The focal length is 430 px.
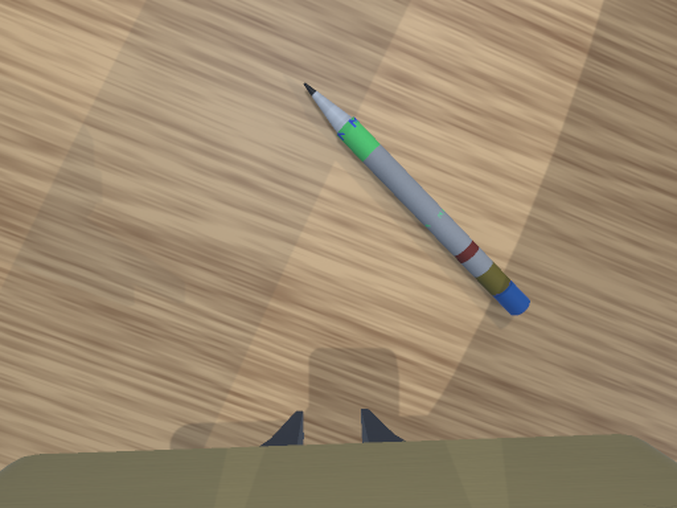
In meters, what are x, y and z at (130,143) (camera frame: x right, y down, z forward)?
(-0.087, -0.046, 0.179)

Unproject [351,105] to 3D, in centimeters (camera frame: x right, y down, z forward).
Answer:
(0.5, -6.3, 18.2)

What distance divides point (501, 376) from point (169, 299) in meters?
0.15

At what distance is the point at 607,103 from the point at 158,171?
0.642ft

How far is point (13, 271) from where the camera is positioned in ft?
0.59

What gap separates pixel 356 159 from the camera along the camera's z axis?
0.18 m

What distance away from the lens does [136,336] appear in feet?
0.60

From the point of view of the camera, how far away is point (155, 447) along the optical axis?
0.617 feet

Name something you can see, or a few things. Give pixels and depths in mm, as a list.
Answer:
- pen [422,207]: 176 mm

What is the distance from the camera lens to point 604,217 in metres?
0.19

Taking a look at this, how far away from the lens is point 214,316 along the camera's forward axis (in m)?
0.18

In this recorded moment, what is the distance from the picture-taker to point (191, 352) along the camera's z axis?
0.610 ft

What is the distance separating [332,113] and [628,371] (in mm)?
176

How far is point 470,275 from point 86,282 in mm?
165

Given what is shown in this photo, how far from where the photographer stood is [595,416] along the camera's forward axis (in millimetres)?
198
